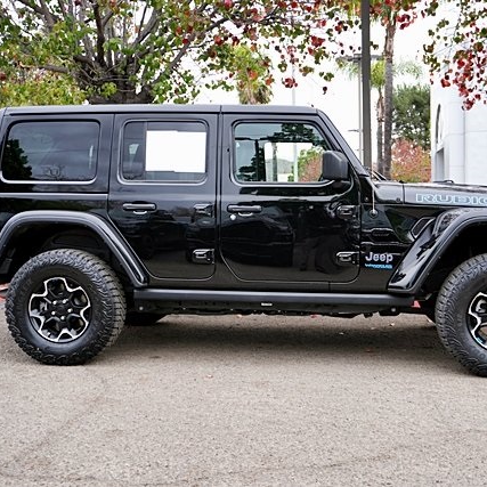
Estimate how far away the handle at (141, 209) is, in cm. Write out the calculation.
Endpoints: (122, 208), (156, 208)
Real span ≈ 24.2 cm
Span in pixels = 156 - 122 = 34 px
Focal length ≈ 670 px
Distance = focal length × real span / span in pixels = 670 × 24.2 / 34 = 476.9 cm
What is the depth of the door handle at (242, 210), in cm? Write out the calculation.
Endpoints: (226, 209), (261, 209)
Real span ≈ 23.9 cm
Span in pixels = 261 - 226 = 35 px
Distance = focal length × real span / span in pixels = 670 × 23.9 / 35 = 457.5 cm
